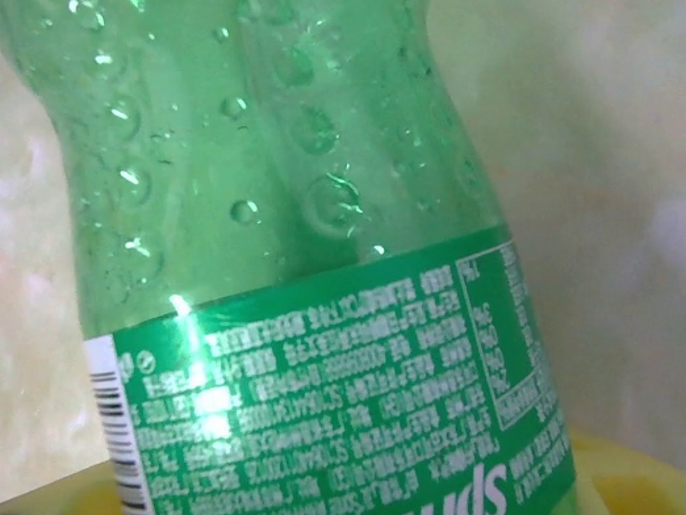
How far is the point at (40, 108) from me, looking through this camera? 0.134 m
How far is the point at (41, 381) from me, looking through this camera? 0.126 m
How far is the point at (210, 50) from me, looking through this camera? 0.061 m
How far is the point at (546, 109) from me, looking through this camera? 0.099 m
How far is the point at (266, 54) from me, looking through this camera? 0.061 m
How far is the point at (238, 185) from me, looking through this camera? 0.057 m
